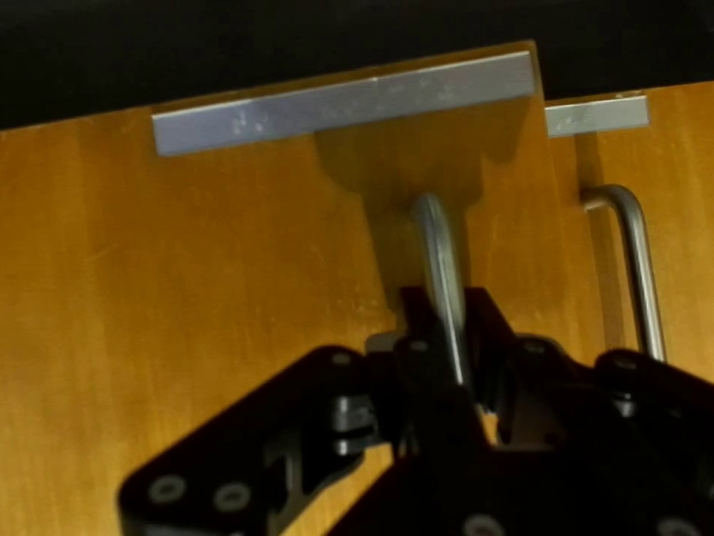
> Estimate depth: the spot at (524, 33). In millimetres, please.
Close to 603 millimetres.
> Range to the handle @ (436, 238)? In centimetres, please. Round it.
The camera is 16 centimetres from the handle @ (436, 238).
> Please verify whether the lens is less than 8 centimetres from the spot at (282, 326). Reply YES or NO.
NO
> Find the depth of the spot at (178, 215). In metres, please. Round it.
About 0.19 metres from the camera.
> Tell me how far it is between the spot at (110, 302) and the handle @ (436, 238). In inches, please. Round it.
I'd say 5 inches.
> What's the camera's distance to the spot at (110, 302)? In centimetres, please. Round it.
19 centimetres from the camera.
